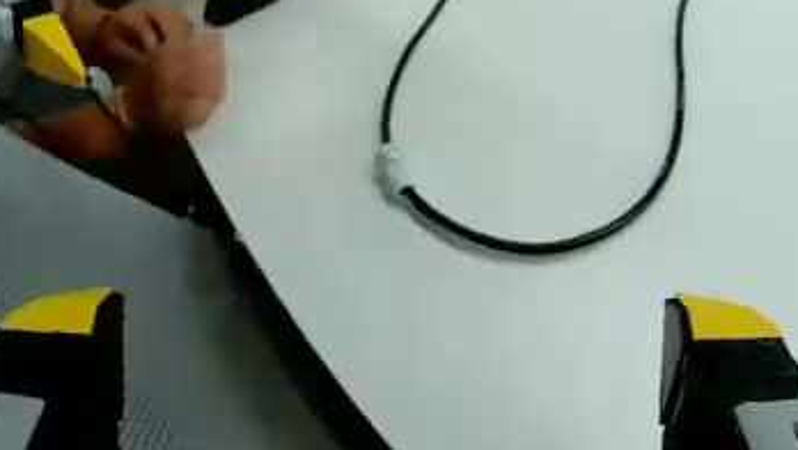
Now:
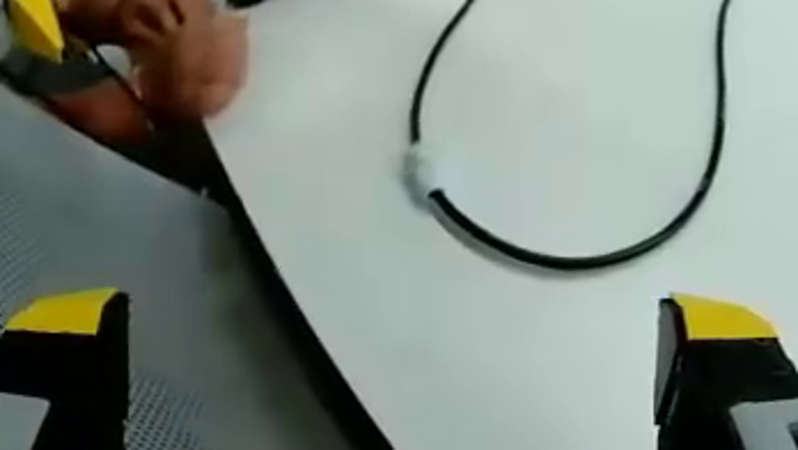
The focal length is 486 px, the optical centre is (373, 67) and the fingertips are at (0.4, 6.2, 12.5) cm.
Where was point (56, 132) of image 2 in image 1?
[36, 158]
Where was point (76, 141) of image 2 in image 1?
[57, 167]
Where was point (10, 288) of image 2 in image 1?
out of view
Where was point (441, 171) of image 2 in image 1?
[412, 168]
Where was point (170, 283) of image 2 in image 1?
[157, 303]
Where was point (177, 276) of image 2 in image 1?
[164, 296]
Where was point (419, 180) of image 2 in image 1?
[390, 178]
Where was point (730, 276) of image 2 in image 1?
[693, 256]
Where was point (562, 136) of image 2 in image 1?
[527, 131]
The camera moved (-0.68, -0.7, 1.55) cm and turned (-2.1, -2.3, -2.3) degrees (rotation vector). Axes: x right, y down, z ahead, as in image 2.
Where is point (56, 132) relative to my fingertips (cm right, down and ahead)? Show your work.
In image 1: (36, 158)
Lens distortion: too large to triangulate
Depth ≈ 25.8 cm
Right of the camera ≈ -20.0 cm
Down from the camera ≈ 4.1 cm
From the fingertips = (right, down, depth) - fingertips = (-20.0, 4.1, 25.8) - (0.4, 6.2, 12.5) = (-20.4, -2.1, 13.3) cm
Would the fingertips close on that exact spot? no
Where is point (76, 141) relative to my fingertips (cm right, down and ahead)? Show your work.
In image 1: (57, 167)
Lens distortion: too large to triangulate
Depth ≈ 27.1 cm
Right of the camera ≈ -19.2 cm
Down from the camera ≈ 4.8 cm
From the fingertips = (right, down, depth) - fingertips = (-19.2, 4.8, 27.1) - (0.4, 6.2, 12.5) = (-19.6, -1.4, 14.6) cm
Would the fingertips close on that exact spot? no
